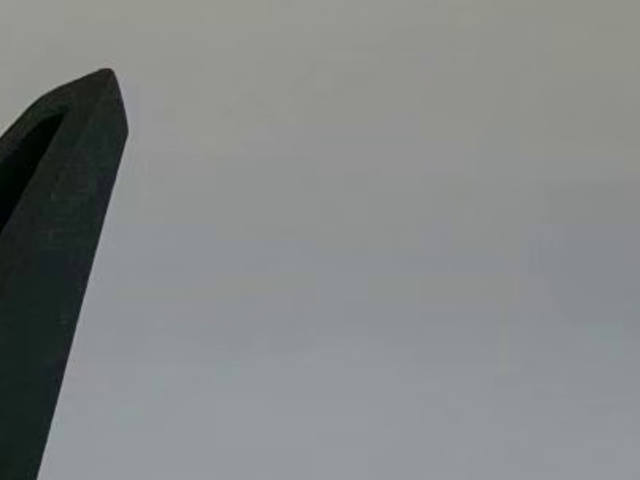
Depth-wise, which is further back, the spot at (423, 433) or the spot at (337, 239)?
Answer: the spot at (337, 239)
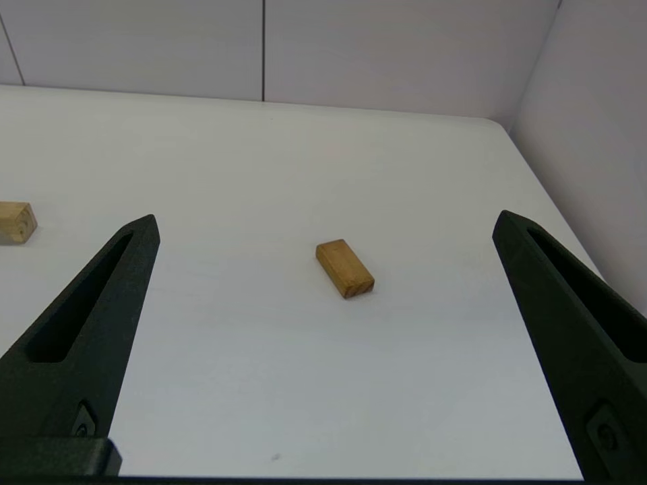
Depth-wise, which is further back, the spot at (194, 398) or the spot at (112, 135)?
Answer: the spot at (112, 135)
